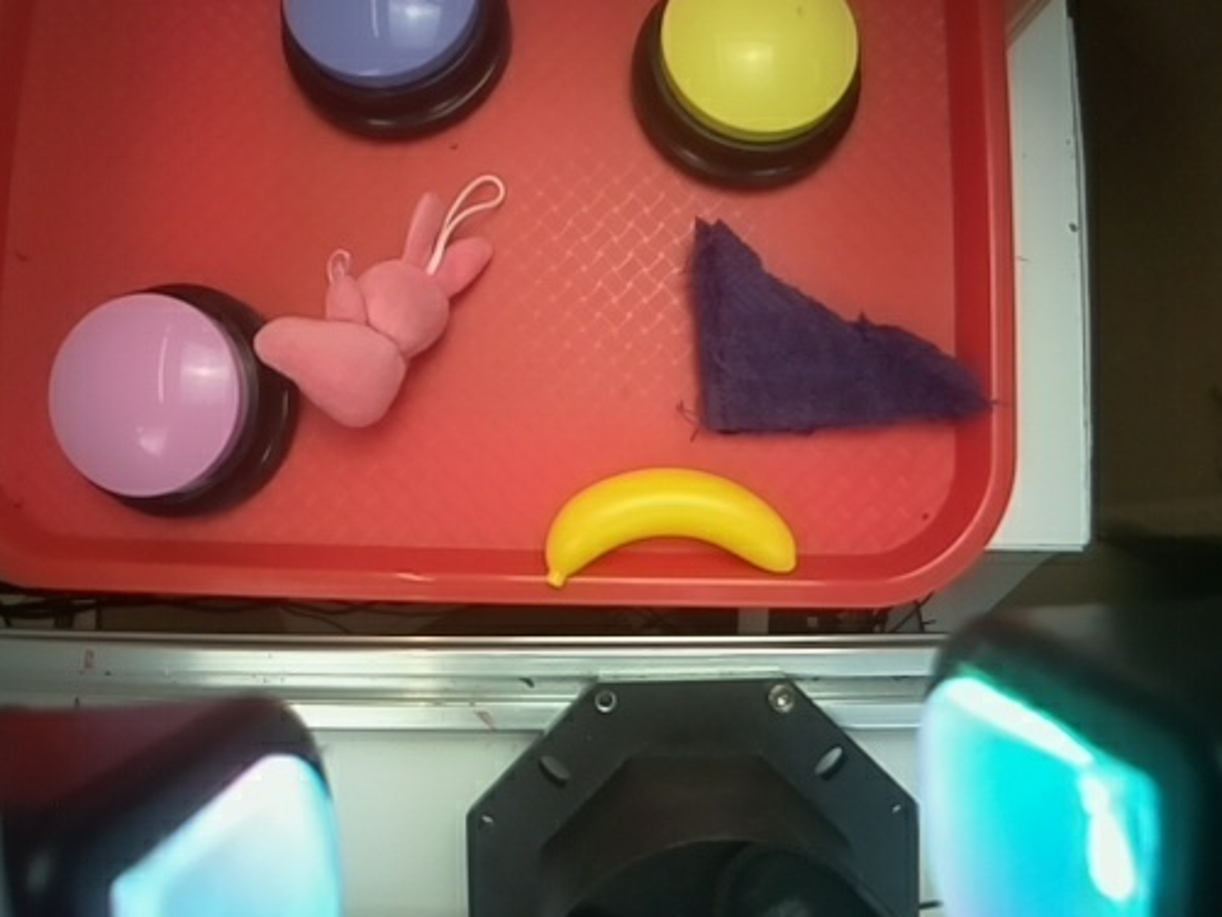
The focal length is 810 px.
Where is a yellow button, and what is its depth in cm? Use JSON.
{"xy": [759, 45], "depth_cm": 28.5}
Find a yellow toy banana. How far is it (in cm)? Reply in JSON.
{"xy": [647, 503], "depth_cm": 28.6}
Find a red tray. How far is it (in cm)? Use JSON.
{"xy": [142, 145], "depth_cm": 30.5}
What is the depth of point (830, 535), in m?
0.312
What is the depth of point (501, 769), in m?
0.292
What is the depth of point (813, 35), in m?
0.287
